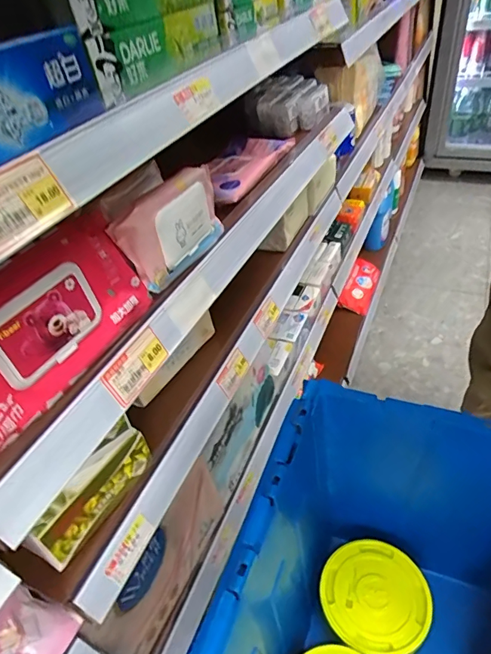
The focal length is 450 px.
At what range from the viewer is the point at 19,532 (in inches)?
12.23

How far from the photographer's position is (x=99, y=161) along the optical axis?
322 mm

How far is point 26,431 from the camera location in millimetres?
334

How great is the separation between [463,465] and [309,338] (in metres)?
0.560

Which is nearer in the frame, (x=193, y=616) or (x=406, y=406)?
(x=406, y=406)

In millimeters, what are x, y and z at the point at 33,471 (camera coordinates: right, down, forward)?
(-154, 104, 323)

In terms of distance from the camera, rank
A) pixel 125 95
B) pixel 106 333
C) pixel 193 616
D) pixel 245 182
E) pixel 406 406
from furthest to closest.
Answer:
pixel 193 616 → pixel 245 182 → pixel 406 406 → pixel 106 333 → pixel 125 95

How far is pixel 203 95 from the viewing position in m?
0.427

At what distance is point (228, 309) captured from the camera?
0.674 m

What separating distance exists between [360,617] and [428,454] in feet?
0.757

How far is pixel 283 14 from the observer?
1.982ft

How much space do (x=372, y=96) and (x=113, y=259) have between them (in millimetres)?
1183

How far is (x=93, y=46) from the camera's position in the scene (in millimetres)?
316

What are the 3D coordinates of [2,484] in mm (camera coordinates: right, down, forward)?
(-167, 108, 305)

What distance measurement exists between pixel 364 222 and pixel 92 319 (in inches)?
50.69

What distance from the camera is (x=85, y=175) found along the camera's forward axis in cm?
31.1

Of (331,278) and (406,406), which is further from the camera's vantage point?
(331,278)

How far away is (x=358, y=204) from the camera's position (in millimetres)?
1452

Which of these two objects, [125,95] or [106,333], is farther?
[106,333]

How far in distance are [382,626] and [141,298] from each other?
1.669 feet

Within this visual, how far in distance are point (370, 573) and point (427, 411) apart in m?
0.260

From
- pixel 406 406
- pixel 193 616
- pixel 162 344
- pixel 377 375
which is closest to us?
pixel 162 344

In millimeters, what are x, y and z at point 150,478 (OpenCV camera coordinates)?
(-104, 168, 491)
